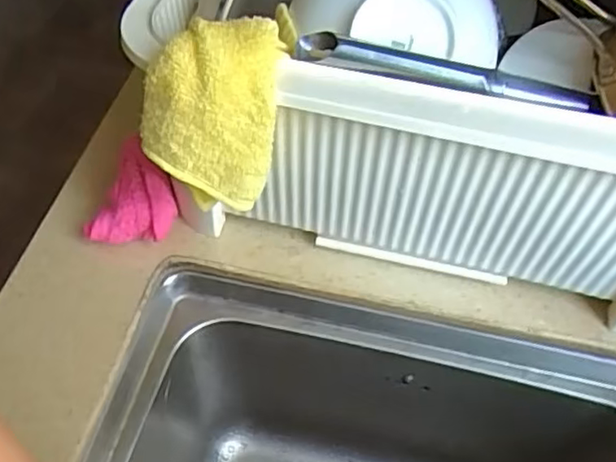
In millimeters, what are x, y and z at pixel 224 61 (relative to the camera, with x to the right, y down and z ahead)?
(-47, -94, 358)

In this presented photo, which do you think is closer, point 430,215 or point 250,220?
point 430,215

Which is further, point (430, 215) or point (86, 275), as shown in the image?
point (86, 275)

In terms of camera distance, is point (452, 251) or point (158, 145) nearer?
point (158, 145)

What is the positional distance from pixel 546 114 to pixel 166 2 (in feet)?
0.860

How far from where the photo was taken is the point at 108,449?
0.446 meters

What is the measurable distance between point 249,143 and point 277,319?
182 millimetres

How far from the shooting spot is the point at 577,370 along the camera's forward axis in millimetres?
491

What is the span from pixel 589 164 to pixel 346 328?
0.228 m

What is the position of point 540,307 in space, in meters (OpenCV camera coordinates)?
(0.176, 0.058, 0.494)

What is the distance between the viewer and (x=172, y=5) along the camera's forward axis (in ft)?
1.493

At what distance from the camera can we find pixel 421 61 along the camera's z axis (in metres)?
0.385

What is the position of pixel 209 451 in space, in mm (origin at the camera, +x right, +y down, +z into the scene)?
(-97, 217, 619)

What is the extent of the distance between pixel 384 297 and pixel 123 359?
0.205 meters

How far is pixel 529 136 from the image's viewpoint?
14.14 inches

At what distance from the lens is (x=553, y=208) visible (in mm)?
403

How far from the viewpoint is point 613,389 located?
48.6 cm

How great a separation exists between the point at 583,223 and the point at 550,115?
82 millimetres

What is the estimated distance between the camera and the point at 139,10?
414 millimetres

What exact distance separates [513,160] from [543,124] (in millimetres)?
25

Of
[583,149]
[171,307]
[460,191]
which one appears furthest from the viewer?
[171,307]

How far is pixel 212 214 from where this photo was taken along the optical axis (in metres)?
0.517

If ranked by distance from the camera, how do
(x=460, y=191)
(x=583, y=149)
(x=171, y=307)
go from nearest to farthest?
(x=583, y=149) < (x=460, y=191) < (x=171, y=307)
